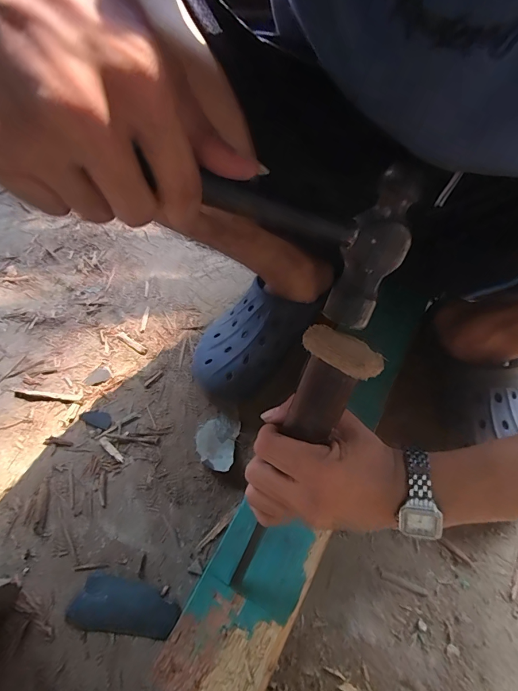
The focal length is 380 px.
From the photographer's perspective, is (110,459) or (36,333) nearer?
(110,459)

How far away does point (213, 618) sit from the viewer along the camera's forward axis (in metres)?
0.35

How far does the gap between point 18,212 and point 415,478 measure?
2.484 ft

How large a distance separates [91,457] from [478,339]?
0.47 meters

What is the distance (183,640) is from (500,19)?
1.567ft

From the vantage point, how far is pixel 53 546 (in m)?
0.42

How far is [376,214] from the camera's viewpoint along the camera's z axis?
8.89 inches

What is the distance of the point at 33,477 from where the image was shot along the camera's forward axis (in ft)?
1.52

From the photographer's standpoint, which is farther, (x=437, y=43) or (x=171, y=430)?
(x=171, y=430)

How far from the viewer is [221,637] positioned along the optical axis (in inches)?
13.51

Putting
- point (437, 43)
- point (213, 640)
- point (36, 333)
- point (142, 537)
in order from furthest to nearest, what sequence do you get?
point (36, 333)
point (142, 537)
point (213, 640)
point (437, 43)

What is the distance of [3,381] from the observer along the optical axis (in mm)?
522

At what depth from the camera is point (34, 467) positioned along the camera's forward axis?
468 mm

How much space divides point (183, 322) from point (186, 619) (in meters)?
0.36

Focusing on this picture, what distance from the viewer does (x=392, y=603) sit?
0.40 metres

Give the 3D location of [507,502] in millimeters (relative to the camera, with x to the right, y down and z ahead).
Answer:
(161, 101, 249)

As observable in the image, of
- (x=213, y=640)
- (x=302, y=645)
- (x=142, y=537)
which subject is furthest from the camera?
(x=142, y=537)

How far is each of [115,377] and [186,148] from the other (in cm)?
42.5

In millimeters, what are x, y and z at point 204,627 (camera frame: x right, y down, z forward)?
(-49, 254, 348)

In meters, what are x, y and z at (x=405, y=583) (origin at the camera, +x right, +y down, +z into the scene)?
(0.154, 0.251, 0.406)

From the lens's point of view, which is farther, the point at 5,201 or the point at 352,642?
the point at 5,201

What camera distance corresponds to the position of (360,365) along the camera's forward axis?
222mm

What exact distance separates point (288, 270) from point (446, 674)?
0.44m
